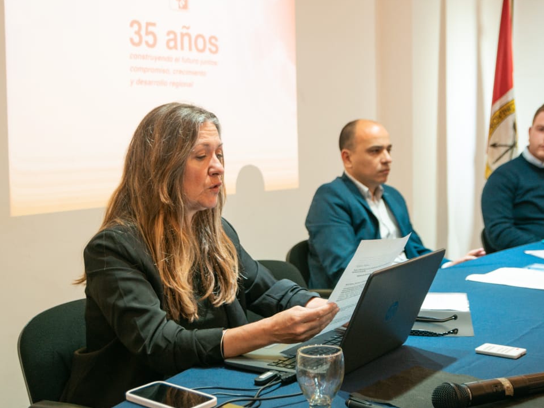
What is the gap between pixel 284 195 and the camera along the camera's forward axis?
3801mm

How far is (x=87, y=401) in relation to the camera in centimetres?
165

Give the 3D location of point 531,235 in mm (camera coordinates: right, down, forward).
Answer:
(1433, 174, 3545)

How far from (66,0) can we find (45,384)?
5.33 feet

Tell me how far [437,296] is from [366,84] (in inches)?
101

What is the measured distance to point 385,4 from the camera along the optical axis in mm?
4439

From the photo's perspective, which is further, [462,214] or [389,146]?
[462,214]

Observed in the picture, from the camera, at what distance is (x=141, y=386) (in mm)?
1490

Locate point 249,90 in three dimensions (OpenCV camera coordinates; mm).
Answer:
(-118, -606, 3481)

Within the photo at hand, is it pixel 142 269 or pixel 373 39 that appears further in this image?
pixel 373 39

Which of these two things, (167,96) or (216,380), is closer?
(216,380)

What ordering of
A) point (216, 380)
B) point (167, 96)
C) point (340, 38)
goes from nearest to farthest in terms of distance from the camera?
point (216, 380), point (167, 96), point (340, 38)

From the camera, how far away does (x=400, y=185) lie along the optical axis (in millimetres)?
4566

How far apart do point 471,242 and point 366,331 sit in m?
4.07

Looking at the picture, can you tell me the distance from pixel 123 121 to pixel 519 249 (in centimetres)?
189

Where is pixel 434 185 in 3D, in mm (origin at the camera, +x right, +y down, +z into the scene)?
(1187, -137, 4728)

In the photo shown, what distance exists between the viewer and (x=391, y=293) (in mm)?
1374

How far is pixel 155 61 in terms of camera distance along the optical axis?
3.00m

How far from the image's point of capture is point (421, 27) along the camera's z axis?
443cm

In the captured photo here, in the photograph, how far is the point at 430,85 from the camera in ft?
15.0

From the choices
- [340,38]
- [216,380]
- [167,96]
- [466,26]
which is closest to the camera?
[216,380]

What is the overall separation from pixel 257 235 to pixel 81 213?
1.12 metres

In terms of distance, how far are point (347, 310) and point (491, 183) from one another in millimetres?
2436
